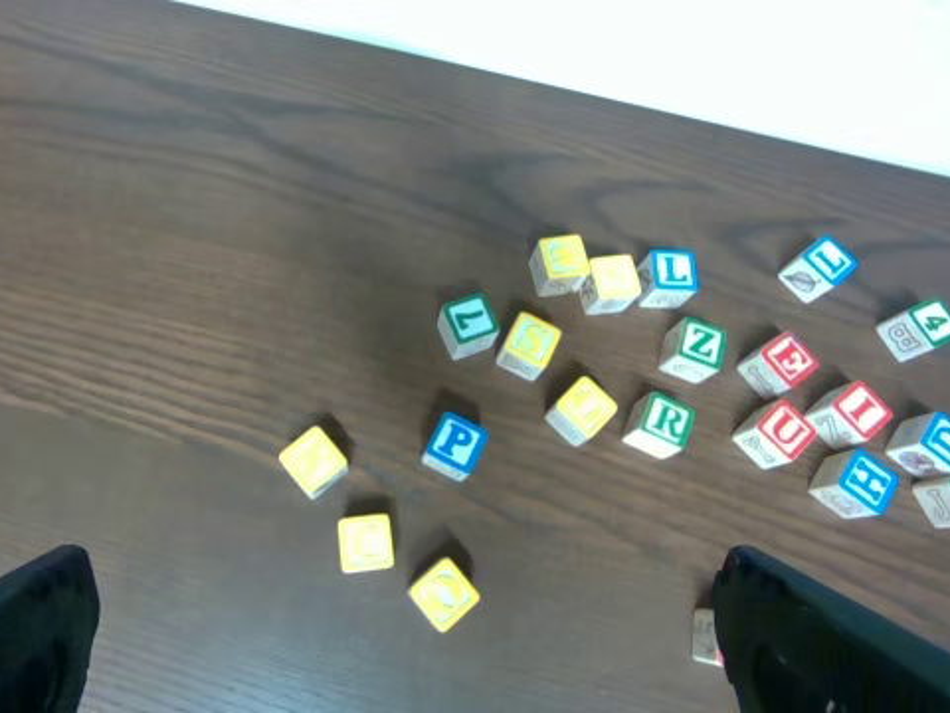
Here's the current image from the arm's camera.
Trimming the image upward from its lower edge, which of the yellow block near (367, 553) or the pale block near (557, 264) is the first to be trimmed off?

the yellow block

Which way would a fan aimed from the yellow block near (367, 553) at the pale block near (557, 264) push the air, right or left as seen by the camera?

right

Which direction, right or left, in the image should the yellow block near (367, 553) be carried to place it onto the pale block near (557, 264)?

right

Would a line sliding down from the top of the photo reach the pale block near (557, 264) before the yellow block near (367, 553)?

yes

